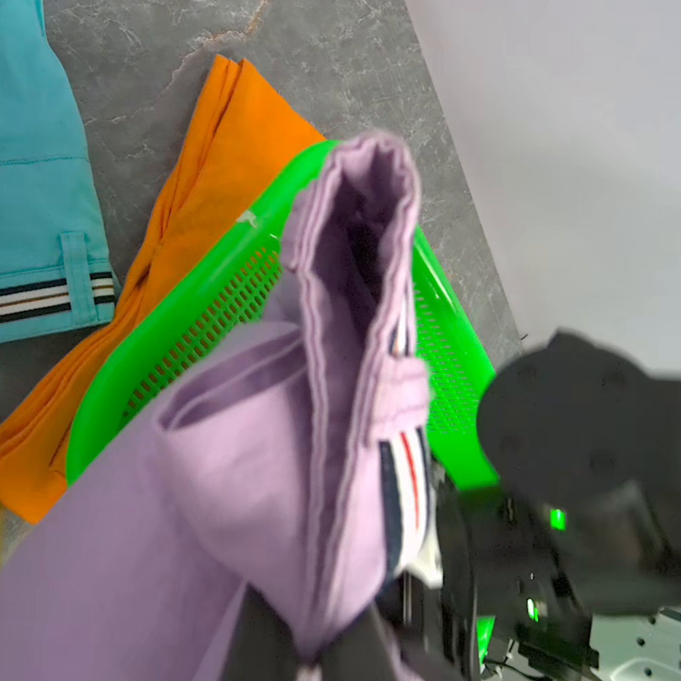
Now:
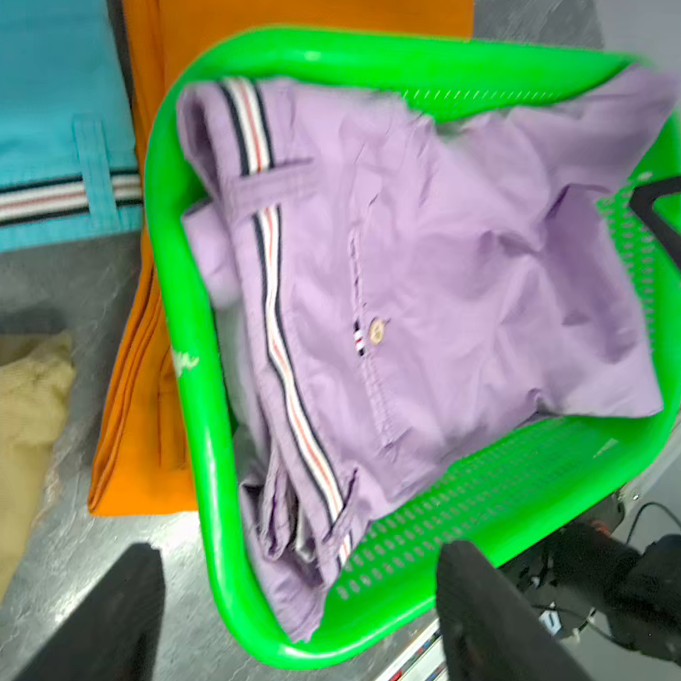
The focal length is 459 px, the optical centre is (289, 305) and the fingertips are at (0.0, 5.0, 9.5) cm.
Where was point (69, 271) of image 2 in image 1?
[42, 361]
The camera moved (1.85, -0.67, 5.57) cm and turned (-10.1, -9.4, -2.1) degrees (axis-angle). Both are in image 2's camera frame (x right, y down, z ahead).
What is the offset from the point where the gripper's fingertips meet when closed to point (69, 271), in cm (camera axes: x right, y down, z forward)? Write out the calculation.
Same point in image 1: (42, 361)
Lens distortion: small
Corrected for the turn = (42, 361) rotated by (10.1, 9.4, 2.1) degrees = (133, 271)
Disparity in x = 133 - 69 = 64 px
Pixels from centre = 133 - 289 = -156 px
Depth = (focal length × move right - pixels from centre × move ahead) / disparity = (459 × 1.85 - (-156) × 5.57) / 64 = (849.15 - (-868.92)) / 64 = 1718.07 / 64 = 26.8 cm
Right of the camera = (x - centre x) × depth / focal length = (69 - 289) × 26.8 / 459 = -12.8 cm
Down from the camera = (y - centre y) × depth / focal length = (271 - 305) × 26.8 / 459 = -2.0 cm
Offset = (right, down, depth) - fingertips = (-12.8, -2.0, 26.8) - (0.0, 5.0, 9.5) = (-12.8, -7.0, 17.3) cm
Would closing now pinch that exact spot? no
